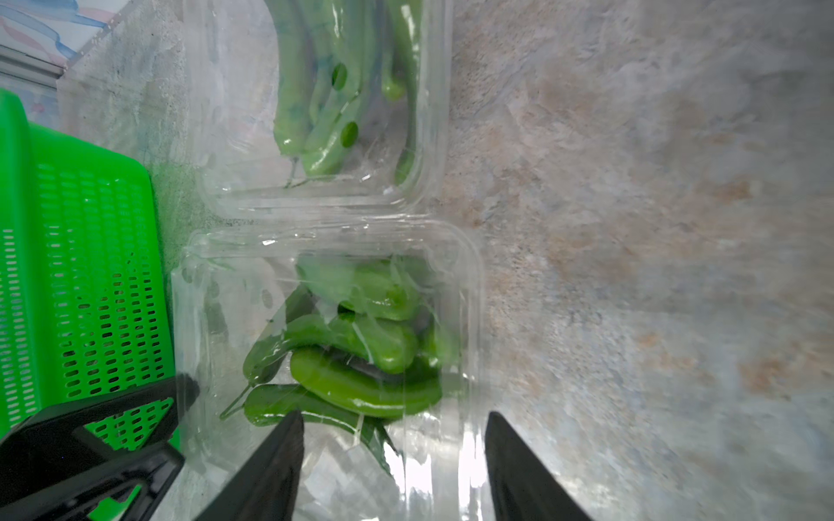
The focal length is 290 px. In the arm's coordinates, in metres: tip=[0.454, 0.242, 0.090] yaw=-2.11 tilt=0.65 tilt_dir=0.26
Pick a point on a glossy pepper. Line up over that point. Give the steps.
Glossy pepper: at (345, 387)
Spot straight below the gripper: (465, 357)
Error right in the image ~ -0.048 m
Error up in the image ~ -0.010 m
Image right, in the arm's axes = (cos(yaw), sin(yaw)) = (cos(-2.11), sin(-2.11)) = (-0.513, -0.858)
Image up, in the arm's axes = (-sin(yaw), cos(yaw)) = (0.858, -0.513)
Move = error right * image right + error up * image up = -0.048 * (-0.513, -0.858) + (-0.010) * (0.858, -0.513) = (0.016, 0.046) m
New position = tip + move = (0.454, 0.242) + (0.016, 0.046) = (0.470, 0.288) m
Distance to move = sqrt(0.016**2 + 0.046**2) = 0.049 m
Lined up before moving (within 0.02 m)? 0.049 >= 0.02, so no
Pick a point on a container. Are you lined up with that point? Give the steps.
Container: at (349, 491)
Spot straight below the gripper: (465, 357)
Error right in the image ~ -0.080 m
Error up in the image ~ -0.100 m
Image right, in the arm's axes = (cos(yaw), sin(yaw)) = (cos(-2.11), sin(-2.11)) = (-0.513, -0.858)
Image up, in the arm's axes = (-sin(yaw), cos(yaw)) = (0.858, -0.513)
Move = error right * image right + error up * image up = -0.080 * (-0.513, -0.858) + (-0.100) * (0.858, -0.513) = (-0.045, 0.120) m
New position = tip + move = (0.454, 0.242) + (-0.045, 0.120) = (0.409, 0.362) m
Distance to move = sqrt((-0.045)**2 + 0.120**2) = 0.128 m
Lined up (within 0.02 m)? 0.128 >= 0.02, so no
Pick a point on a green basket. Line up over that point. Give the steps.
Green basket: at (85, 333)
Spot straight below the gripper: (465, 357)
Error right in the image ~ -0.301 m
Error up in the image ~ -0.012 m, after correcting for the viewing angle (in raw pixels, the point is above the landing spot)
Image right, in the arm's axes = (cos(yaw), sin(yaw)) = (cos(-2.11), sin(-2.11)) = (-0.513, -0.858)
Image up, in the arm's axes = (-sin(yaw), cos(yaw)) = (0.858, -0.513)
Move = error right * image right + error up * image up = -0.301 * (-0.513, -0.858) + (-0.012) * (0.858, -0.513) = (0.144, 0.264) m
New position = tip + move = (0.454, 0.242) + (0.144, 0.264) = (0.598, 0.506) m
Distance to move = sqrt(0.144**2 + 0.264**2) = 0.301 m
Lined up before moving (within 0.02 m)? 0.301 >= 0.02, so no
